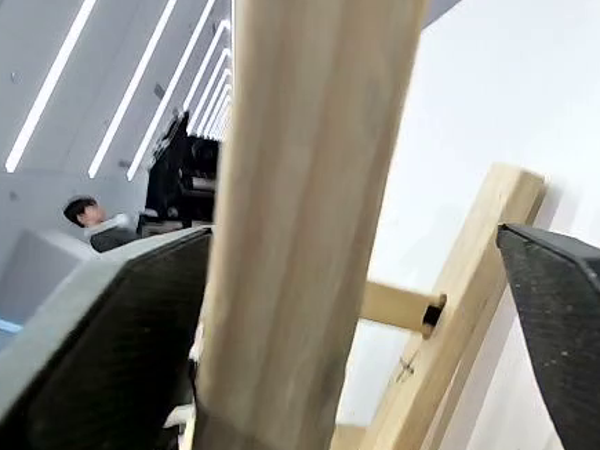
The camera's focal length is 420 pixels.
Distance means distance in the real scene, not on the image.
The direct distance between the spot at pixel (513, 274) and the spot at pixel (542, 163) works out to 22.6 centimetres.
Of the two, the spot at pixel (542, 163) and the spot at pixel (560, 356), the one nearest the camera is the spot at pixel (560, 356).
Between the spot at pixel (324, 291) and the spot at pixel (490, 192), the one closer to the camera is the spot at pixel (324, 291).
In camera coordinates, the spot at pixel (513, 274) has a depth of 8.6 centimetres.
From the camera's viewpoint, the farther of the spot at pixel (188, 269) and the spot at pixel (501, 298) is the spot at pixel (501, 298).
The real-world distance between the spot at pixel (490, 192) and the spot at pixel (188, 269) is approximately 24.7 centimetres.
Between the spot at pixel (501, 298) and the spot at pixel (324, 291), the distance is 22.7 centimetres.
